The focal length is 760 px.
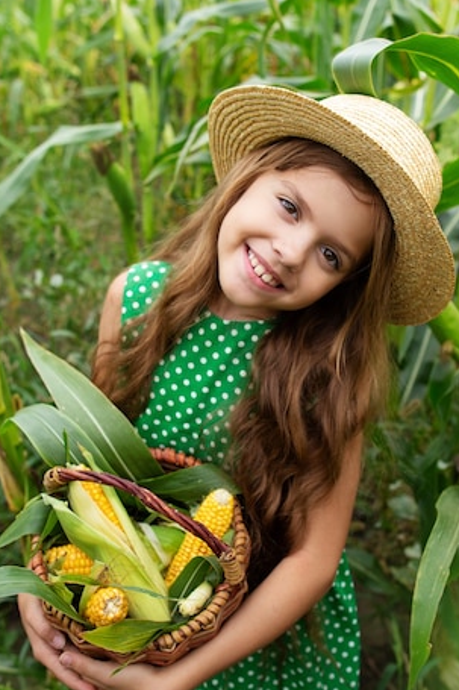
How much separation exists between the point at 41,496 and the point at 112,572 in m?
0.13

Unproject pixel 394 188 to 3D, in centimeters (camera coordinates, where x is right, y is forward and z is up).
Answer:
(20, 90, 19)

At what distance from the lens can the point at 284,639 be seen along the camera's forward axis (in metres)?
1.20

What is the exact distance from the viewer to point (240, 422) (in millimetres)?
1095

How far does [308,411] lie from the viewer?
3.54 feet

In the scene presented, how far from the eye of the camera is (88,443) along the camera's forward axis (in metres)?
1.02

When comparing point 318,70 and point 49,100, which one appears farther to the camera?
point 49,100

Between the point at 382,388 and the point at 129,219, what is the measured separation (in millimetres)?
710

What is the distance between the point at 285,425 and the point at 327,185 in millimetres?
333

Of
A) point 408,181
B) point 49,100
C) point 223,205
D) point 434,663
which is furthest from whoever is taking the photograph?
point 49,100

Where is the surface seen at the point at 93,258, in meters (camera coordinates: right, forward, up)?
(-0.40, 2.24, 0.25)

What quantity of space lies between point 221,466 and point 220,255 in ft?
1.06

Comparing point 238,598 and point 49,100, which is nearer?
point 238,598

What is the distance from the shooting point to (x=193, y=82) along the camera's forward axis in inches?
85.7

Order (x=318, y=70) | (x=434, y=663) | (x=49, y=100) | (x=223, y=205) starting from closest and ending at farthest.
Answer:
(x=223, y=205) < (x=434, y=663) < (x=318, y=70) < (x=49, y=100)

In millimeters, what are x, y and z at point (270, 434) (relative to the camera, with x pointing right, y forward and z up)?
(58, 1077, -126)

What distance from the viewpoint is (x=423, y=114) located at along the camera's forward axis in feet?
4.86

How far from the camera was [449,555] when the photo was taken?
1.07 m

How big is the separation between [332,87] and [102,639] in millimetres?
1249

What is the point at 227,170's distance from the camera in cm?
117

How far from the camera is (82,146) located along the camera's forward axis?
2.43m

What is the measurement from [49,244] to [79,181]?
40cm

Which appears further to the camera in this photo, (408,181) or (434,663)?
(434,663)
